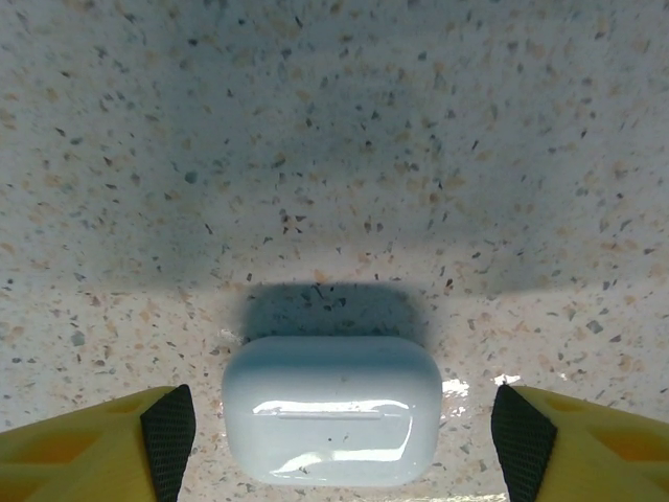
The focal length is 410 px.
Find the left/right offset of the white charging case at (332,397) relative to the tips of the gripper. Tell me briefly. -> That's 0.2 cm left.
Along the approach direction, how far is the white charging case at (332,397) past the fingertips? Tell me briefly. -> It's 0.8 cm.
